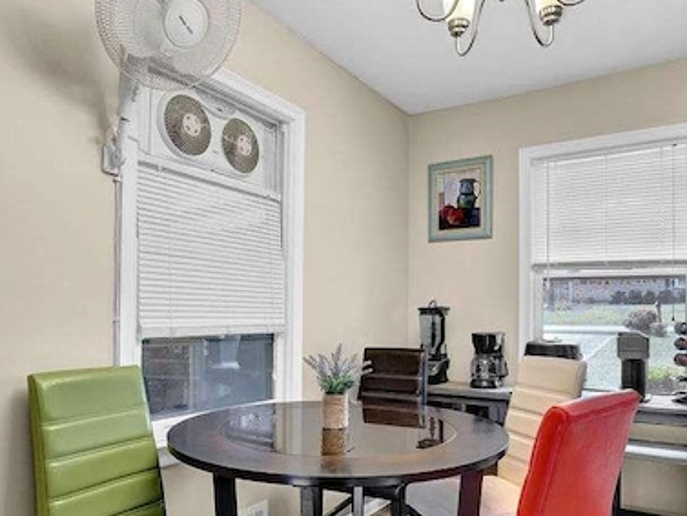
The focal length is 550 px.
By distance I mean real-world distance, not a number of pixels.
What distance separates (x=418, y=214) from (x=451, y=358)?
1.02 metres

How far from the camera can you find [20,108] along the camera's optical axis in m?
1.73

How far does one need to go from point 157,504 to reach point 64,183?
3.56 ft

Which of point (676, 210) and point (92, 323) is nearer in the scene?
point (92, 323)

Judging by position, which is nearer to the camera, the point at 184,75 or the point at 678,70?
the point at 184,75

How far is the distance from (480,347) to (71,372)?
2282 millimetres

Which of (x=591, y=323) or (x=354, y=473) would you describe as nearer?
(x=354, y=473)

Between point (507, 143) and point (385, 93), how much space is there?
0.84 metres

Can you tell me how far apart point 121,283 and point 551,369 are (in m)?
1.68

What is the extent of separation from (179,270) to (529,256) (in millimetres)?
2155

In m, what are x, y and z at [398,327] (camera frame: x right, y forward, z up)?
(0.37, 3.70, -0.48)

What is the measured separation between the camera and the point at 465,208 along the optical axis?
145 inches

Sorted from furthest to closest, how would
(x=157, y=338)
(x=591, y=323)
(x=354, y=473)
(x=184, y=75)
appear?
(x=591, y=323) > (x=157, y=338) > (x=184, y=75) > (x=354, y=473)

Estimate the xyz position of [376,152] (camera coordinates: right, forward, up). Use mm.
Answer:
(210, 3563, 658)

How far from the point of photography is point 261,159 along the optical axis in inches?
109

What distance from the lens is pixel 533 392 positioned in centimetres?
221

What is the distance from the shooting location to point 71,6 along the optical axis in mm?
1910

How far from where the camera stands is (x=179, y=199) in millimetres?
2282

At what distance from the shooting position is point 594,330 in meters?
3.19

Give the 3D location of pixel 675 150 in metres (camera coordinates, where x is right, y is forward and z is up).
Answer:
(1.81, 3.03, 0.58)

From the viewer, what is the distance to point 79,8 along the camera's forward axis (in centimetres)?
193

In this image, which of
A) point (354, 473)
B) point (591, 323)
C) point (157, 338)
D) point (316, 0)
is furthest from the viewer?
point (591, 323)

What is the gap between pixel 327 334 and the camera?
3.01 m
